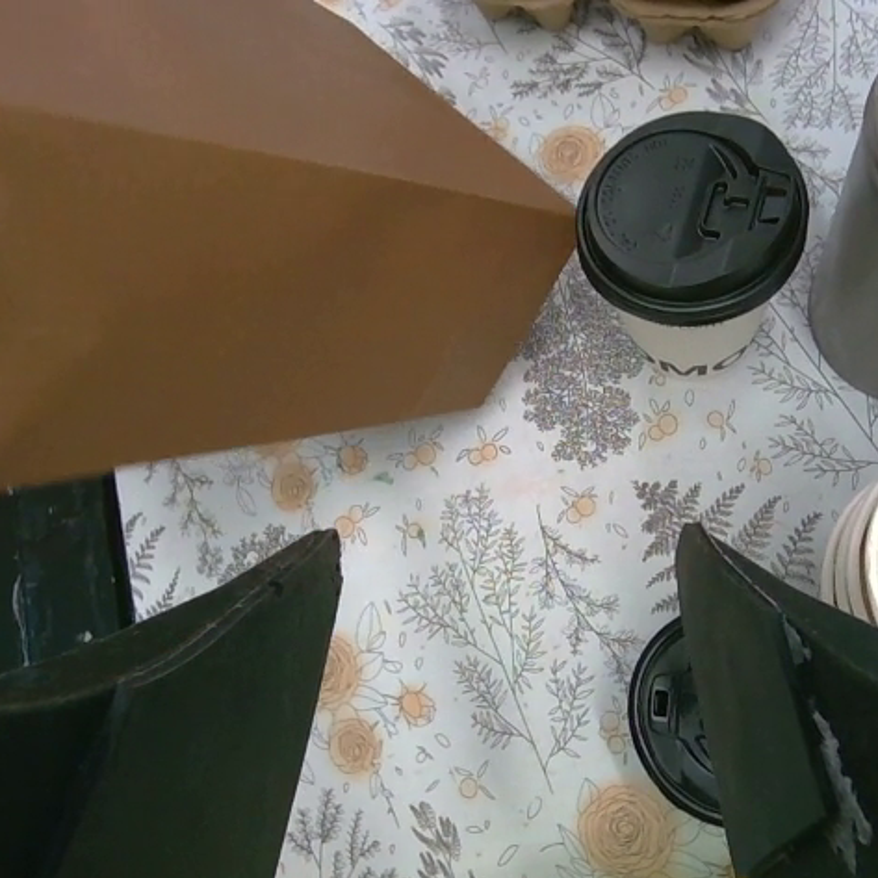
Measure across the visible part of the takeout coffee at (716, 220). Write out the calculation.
Real size ≈ 8.4 cm
Endpoints: (609, 302), (793, 163)
Size in pixels = sqrt((793 - 609)^2 + (302 - 163)^2) = 231 px
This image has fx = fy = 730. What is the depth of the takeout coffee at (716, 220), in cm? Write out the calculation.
Distance = focal length * real size / size in pixels = 730 * 8.4 / 231 = 26.5 cm
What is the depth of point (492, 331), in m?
0.33
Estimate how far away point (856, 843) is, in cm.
7.3
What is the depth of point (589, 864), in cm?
33.3
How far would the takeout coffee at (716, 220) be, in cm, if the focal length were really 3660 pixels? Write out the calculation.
Distance = focal length * real size / size in pixels = 3660 * 8.4 / 231 = 133.1 cm
